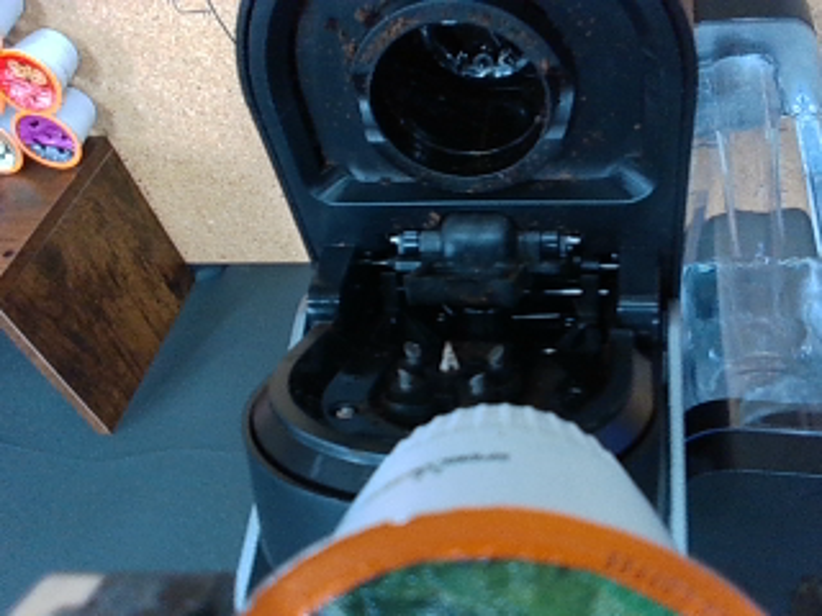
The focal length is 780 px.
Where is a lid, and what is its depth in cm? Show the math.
Location: (404, 114)
Edge pixels: (268, 147), (687, 147)
Apparent size = 687 − 268 = 419 px
True size ≈ 11.7 cm
Distance from the camera = focal length × true size / apparent size = 780 × 11.7 / 419 = 21.8 cm
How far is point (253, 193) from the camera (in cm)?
63.4
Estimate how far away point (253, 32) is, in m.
0.203
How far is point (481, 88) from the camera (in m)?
0.243
